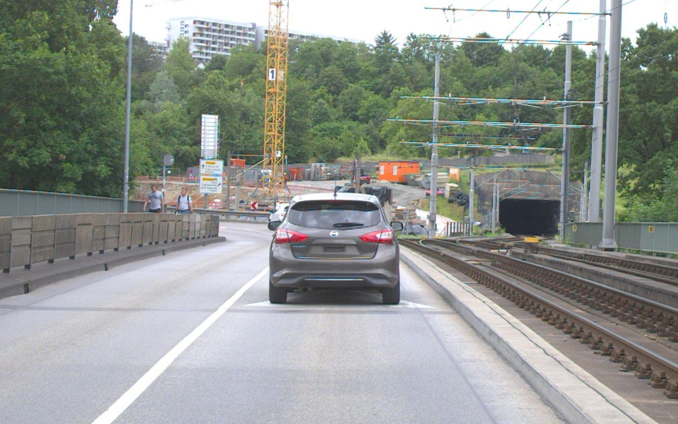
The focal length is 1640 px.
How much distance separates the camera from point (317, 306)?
2106cm

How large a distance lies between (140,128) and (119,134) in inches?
74.4

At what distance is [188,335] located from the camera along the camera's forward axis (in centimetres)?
1676

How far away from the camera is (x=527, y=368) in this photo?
1408 centimetres

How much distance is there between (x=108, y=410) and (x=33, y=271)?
13599 millimetres

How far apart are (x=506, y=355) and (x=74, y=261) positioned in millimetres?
14037

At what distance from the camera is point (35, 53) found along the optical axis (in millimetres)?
52749

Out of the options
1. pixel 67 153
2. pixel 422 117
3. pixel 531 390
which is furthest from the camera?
pixel 422 117

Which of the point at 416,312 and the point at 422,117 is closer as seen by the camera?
the point at 416,312

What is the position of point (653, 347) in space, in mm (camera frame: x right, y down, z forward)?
(3284, 1403, 17041)

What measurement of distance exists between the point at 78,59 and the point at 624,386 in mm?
42882

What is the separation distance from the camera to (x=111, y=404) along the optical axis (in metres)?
11.5

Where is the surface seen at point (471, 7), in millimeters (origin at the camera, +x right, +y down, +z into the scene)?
(4460, -6790, 54748)

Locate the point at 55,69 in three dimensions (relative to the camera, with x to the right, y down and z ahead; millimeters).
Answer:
(-9274, -4623, 53622)

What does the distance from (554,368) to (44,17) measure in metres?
49.3

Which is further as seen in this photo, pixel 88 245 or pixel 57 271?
pixel 88 245

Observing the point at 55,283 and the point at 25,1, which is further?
the point at 25,1

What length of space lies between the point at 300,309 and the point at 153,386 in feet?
27.6

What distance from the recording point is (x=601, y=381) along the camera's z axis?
12223 mm

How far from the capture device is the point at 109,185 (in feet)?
183

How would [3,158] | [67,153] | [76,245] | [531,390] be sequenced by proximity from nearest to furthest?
[531,390]
[76,245]
[67,153]
[3,158]

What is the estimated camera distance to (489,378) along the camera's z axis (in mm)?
13274

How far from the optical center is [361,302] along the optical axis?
867 inches
